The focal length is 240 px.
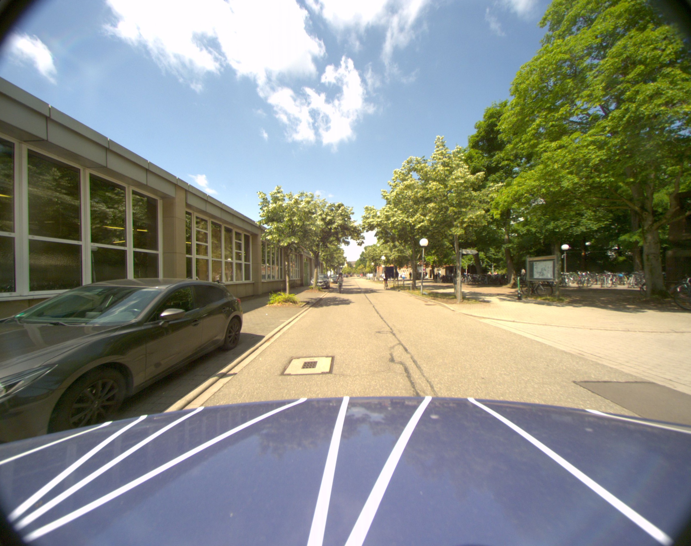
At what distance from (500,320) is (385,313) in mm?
4227

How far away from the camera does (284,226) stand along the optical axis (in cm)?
1035

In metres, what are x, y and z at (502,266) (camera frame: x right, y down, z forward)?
(24.14, -1.49, 37.70)

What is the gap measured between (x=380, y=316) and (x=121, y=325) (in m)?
7.75

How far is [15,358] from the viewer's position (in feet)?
7.17

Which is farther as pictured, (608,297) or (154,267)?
(608,297)

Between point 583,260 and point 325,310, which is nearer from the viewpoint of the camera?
point 325,310

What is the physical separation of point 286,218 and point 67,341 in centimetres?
856

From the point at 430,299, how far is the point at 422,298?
0.53m

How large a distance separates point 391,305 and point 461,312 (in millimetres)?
3729

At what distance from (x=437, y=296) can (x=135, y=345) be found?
16.0m

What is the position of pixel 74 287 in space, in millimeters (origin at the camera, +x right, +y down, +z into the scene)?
(-7455, 333, 6639)

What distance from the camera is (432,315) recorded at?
993cm

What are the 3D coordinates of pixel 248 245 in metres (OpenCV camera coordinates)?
(-6.56, -2.04, 16.13)

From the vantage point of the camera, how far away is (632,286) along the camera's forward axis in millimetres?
17455

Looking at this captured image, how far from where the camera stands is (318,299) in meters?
16.0

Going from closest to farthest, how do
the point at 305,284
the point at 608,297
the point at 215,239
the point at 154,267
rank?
the point at 154,267 < the point at 215,239 < the point at 608,297 < the point at 305,284

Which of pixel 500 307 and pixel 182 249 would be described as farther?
pixel 500 307

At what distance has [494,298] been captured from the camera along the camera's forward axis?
14514 mm

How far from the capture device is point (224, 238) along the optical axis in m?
12.8

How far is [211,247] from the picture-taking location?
11.6 m

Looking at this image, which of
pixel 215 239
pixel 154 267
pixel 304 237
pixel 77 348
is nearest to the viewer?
pixel 77 348

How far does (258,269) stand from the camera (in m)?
16.0
